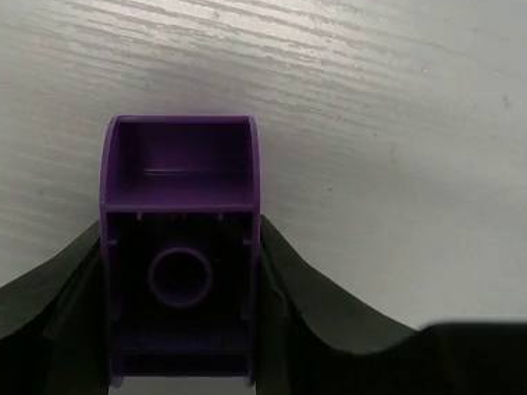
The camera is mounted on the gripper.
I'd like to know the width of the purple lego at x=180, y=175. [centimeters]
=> The real width of the purple lego at x=180, y=175 is roughly 3.3 centimeters.
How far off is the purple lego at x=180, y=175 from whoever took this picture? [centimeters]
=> The camera is separated from the purple lego at x=180, y=175 by 13.0 centimeters.
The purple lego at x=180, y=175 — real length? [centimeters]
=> The maximum extent of the purple lego at x=180, y=175 is roughly 5.8 centimeters.
